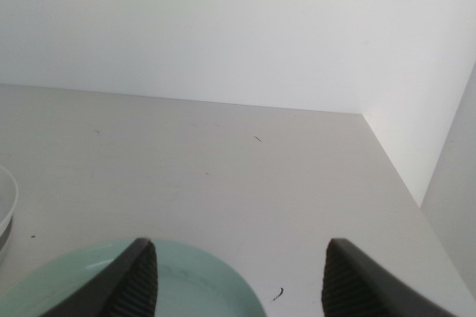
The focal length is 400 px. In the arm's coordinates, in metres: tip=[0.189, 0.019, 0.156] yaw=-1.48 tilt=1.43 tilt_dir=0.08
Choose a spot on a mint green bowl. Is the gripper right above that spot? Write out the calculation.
Mint green bowl: at (189, 286)
Where the gripper would land: below the image
Offset right in the image: about -0.023 m
Offset up in the image: about 0.136 m
Image right, in the arm's axes = (cos(yaw), sin(yaw)) = (cos(-1.48), sin(-1.48)) = (0.091, -0.996)
Image up, in the arm's axes = (-sin(yaw), cos(yaw)) = (0.996, 0.091)
Move = offset right * image right + offset up * image up = -0.023 * (0.091, -0.996) + 0.136 * (0.996, 0.091) = (0.133, 0.035) m
Goal = tip + move = (0.189, 0.019) + (0.133, 0.035) = (0.322, 0.054) m
Length of the move = sqrt(0.133^2 + 0.035^2) = 0.138 m
Lined up (within 0.02 m)? 0.138 >= 0.02, so no
